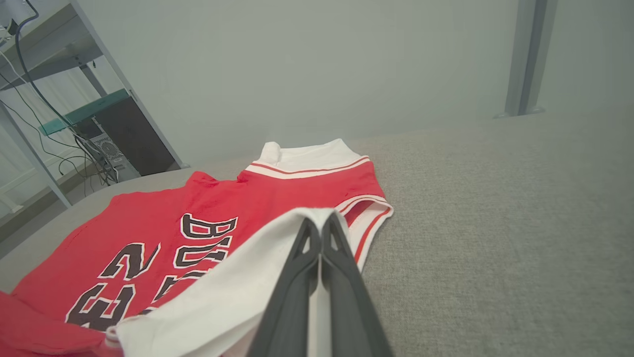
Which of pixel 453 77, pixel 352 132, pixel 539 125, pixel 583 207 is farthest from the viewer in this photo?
pixel 352 132

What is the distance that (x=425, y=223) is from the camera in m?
0.184

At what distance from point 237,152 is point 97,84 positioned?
931 millimetres

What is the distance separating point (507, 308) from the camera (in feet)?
0.414

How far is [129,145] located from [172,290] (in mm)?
1134

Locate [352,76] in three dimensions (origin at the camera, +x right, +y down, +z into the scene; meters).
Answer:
(0.080, -0.225, 0.539)

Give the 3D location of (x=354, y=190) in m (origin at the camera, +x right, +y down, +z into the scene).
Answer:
(0.036, 0.012, 0.229)

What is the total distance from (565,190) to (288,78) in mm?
525

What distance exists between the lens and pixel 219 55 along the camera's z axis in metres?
0.550

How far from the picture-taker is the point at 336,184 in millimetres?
247

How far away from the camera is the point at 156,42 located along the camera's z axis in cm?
54.3

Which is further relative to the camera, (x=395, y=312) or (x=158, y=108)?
(x=158, y=108)

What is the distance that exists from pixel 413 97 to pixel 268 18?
0.350m

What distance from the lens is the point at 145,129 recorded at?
1105 mm

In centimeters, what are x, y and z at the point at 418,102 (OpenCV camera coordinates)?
(22.8, -16.8, 54.2)

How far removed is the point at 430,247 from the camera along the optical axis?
16.7cm

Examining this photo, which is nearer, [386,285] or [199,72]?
[386,285]

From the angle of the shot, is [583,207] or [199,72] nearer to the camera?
[583,207]

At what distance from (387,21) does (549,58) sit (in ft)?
1.031

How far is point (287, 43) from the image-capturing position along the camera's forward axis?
20.44 inches

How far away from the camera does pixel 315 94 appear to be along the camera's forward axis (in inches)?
22.85

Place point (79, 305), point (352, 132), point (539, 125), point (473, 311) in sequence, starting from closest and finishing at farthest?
point (473, 311), point (79, 305), point (539, 125), point (352, 132)

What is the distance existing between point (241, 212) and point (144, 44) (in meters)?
0.557
